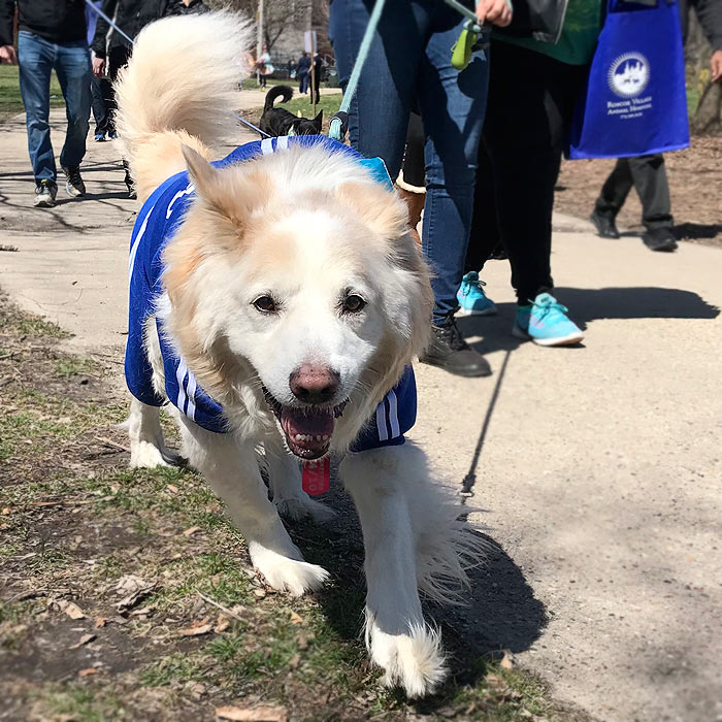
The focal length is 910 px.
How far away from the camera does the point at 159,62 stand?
330 cm

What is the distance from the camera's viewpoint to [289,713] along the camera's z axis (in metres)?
2.06

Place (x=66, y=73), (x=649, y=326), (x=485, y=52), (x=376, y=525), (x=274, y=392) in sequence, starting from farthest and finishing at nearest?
(x=66, y=73), (x=649, y=326), (x=485, y=52), (x=376, y=525), (x=274, y=392)

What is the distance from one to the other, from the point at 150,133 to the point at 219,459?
148 cm

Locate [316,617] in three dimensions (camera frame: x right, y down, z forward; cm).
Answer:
(-12, 70, 246)

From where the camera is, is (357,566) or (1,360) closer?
(357,566)

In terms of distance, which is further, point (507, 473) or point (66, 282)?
point (66, 282)

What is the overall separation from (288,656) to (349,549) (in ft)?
2.19

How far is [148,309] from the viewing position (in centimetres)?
265

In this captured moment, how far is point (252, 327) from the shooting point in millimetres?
2078

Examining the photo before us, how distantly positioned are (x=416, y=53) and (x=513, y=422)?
5.46ft

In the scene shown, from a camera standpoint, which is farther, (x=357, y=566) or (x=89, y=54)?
(x=89, y=54)

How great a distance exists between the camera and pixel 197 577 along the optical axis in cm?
259

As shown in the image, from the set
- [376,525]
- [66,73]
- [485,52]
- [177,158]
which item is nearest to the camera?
[376,525]

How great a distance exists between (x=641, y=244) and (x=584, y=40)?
3254mm

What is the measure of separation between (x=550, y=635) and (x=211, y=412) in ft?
3.64

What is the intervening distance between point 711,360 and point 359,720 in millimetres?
3307

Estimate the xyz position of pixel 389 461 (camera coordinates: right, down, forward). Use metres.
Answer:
(0.08, 0.27, 2.42)

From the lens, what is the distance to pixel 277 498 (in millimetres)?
3141

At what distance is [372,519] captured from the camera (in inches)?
94.4

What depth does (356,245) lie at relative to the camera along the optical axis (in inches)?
82.8

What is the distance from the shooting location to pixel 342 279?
204cm

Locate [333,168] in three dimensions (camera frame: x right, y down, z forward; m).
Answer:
(-0.07, -0.50, 2.38)
